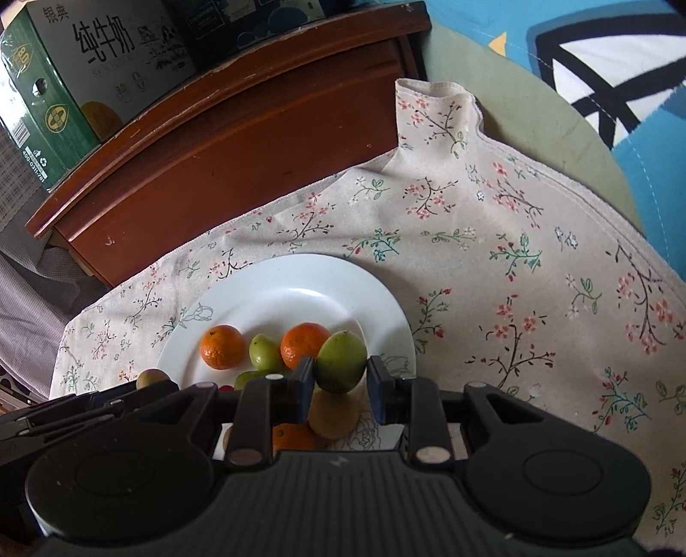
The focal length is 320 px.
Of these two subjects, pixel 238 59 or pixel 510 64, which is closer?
pixel 510 64

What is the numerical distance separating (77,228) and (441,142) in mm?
405

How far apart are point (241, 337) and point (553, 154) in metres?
0.234

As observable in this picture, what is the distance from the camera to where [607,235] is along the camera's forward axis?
10.7 cm

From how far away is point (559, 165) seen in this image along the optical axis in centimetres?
13.4

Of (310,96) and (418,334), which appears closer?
(418,334)

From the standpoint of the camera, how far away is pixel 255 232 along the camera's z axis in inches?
12.54

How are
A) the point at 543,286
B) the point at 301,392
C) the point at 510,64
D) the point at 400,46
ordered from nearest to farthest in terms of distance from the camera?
1. the point at 301,392
2. the point at 510,64
3. the point at 543,286
4. the point at 400,46

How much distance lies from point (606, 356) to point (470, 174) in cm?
17.9

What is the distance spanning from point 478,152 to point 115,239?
383 millimetres

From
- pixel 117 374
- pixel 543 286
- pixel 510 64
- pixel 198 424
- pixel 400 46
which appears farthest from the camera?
pixel 117 374

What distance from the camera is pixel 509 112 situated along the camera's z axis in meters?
0.160

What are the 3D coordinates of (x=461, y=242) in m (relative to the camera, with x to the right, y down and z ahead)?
(0.091, -0.034, 0.224)

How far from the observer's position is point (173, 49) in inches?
13.34

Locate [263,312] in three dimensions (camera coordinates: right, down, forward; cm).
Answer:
(-5.9, 2.0, 24.7)

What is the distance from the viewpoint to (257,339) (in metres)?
0.207

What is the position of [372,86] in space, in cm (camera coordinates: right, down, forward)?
(3.2, -18.6, 25.2)

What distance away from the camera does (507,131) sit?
174 mm

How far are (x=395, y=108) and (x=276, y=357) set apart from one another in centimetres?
25.0

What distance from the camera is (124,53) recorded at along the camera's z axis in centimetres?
23.4

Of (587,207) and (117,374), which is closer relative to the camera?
(587,207)

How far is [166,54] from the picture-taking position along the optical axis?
32.1cm

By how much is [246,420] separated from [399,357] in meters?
0.124
